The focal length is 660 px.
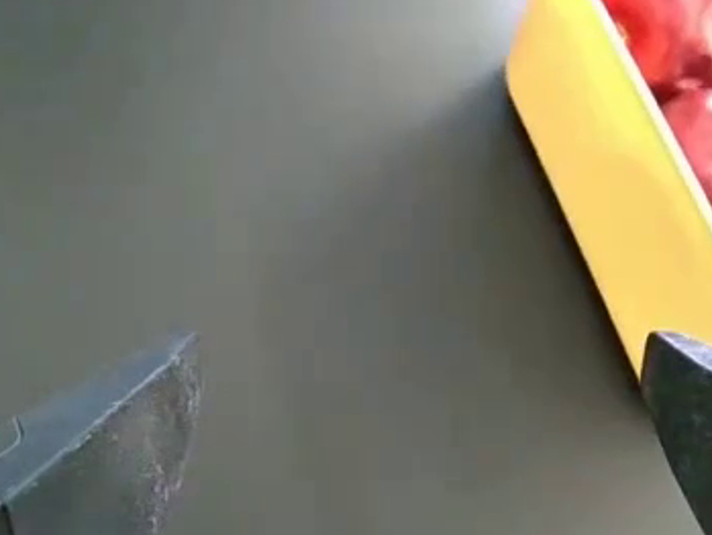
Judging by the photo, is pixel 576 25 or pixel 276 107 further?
pixel 276 107

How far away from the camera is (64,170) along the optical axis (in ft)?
0.80

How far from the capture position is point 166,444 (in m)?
0.09

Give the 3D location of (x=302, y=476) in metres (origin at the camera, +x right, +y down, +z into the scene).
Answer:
(-0.017, 0.070, 0.221)

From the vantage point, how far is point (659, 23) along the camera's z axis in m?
0.22

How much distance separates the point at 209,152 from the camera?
0.26 m

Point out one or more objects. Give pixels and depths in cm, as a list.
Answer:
- tray (623, 199): 22.1 cm

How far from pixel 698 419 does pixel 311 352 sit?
6.33 inches

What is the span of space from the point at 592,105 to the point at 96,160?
18.1 centimetres

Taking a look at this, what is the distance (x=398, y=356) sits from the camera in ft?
0.80

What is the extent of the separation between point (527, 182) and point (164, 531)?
19.4 cm

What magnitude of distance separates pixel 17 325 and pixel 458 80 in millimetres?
204

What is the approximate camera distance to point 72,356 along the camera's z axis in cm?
22.1

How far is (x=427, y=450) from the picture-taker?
0.23 metres

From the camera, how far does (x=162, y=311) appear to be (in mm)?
232

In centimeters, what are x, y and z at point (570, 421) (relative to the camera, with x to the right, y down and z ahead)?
(8.1, 5.8, 24.6)

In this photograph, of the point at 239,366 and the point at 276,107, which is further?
the point at 276,107

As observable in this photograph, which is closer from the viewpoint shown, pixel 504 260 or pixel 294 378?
pixel 294 378
